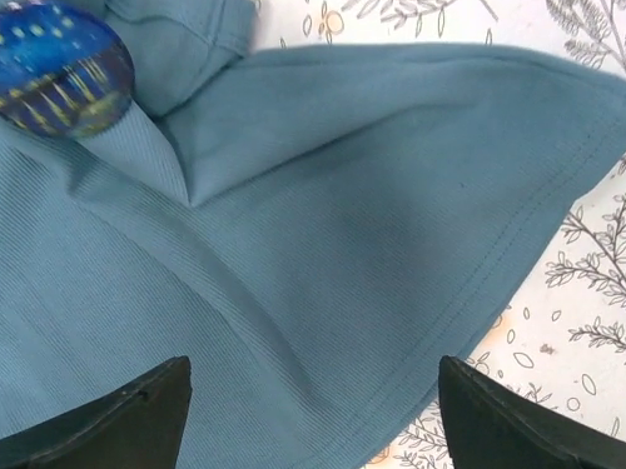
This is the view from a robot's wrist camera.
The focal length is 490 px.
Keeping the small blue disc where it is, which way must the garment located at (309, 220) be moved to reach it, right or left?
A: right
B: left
B
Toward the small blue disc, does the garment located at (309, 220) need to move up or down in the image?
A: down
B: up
B
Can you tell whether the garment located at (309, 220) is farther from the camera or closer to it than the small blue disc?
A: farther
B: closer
A
